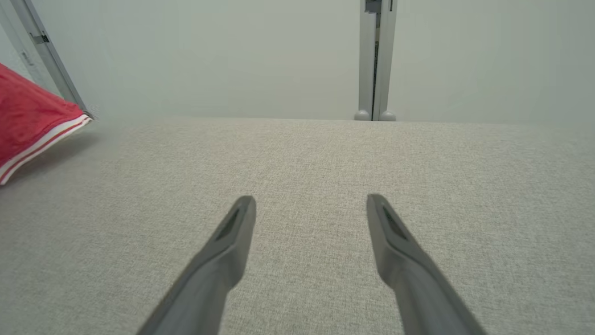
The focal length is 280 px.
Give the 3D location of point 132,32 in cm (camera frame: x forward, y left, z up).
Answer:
(79.4, 45.9, 37.8)

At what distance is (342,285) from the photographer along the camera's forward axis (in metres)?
0.185

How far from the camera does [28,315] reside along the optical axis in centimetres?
19.4

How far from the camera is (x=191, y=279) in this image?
71 millimetres

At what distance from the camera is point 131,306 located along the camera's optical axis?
19.0 cm

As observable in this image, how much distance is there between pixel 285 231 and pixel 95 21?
0.934 metres

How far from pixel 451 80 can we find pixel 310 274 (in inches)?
25.43

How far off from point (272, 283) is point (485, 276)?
14.3cm

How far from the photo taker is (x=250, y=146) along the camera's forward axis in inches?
14.21

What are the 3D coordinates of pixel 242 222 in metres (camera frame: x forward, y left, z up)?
(0.094, 0.018, -0.018)

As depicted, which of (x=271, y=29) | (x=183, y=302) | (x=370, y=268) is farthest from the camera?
(x=271, y=29)

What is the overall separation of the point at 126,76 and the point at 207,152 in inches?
28.33

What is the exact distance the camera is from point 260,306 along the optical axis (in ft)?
0.587

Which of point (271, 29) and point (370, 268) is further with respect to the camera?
point (271, 29)

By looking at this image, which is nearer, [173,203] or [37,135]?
[173,203]

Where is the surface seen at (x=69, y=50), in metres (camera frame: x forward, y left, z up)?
(0.880, 0.714, 0.366)

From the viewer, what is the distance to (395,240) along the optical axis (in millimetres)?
83

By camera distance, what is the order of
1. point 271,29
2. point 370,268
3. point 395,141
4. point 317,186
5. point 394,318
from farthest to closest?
point 271,29 > point 395,141 > point 317,186 > point 370,268 > point 394,318

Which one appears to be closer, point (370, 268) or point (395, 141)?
point (370, 268)

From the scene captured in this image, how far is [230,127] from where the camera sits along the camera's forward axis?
0.427 m

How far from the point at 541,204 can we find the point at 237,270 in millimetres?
266

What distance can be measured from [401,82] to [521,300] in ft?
2.009

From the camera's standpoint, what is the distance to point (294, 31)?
69.1cm
